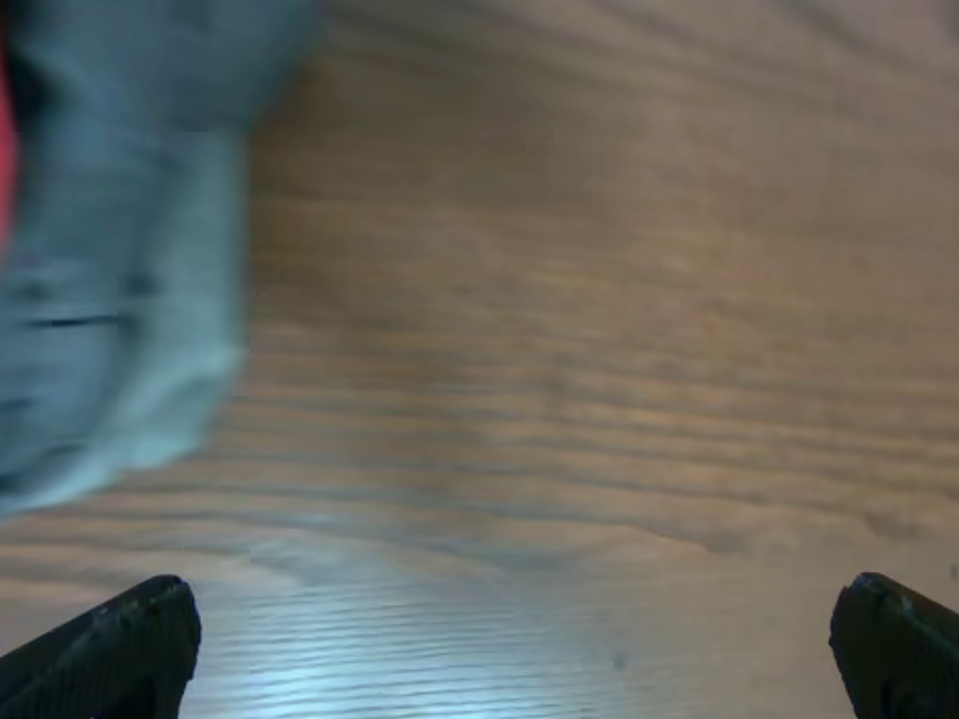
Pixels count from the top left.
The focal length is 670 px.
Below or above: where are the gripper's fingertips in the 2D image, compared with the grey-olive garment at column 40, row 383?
below

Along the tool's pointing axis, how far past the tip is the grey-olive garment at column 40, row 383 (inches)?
3.8 inches

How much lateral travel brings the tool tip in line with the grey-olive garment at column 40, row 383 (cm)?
left by 13.5 centimeters

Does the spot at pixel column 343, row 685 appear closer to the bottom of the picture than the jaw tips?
yes

